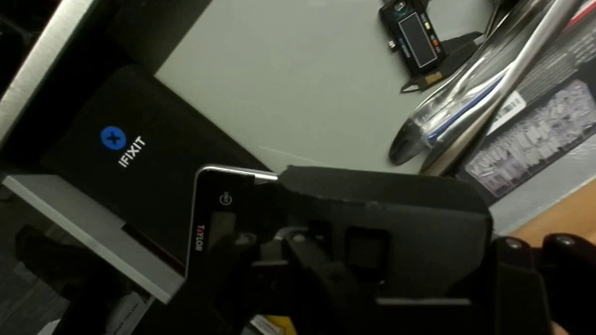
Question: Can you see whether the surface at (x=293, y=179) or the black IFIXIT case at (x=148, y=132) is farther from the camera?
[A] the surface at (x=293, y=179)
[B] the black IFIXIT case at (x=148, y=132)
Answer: B

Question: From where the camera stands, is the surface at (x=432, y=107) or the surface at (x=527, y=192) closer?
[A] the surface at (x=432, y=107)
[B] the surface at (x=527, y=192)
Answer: B

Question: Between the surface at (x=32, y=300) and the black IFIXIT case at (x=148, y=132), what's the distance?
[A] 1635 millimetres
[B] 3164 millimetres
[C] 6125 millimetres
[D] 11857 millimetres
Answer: A

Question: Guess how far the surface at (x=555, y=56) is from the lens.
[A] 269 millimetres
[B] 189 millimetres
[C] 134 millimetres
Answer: A

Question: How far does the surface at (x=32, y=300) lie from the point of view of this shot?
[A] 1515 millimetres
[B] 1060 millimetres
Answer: A

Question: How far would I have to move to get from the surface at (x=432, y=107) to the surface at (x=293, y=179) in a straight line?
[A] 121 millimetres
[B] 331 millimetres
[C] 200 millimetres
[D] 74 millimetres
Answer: C

